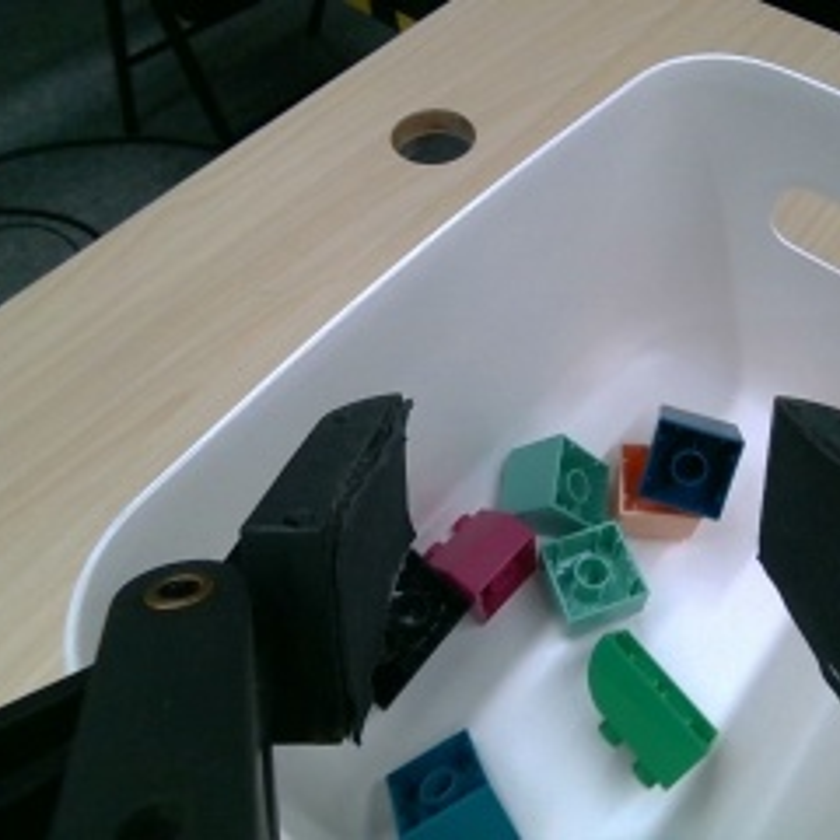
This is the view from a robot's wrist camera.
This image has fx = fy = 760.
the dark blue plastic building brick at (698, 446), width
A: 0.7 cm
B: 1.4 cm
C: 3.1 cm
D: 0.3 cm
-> C
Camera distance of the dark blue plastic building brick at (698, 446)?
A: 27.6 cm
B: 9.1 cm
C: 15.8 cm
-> A
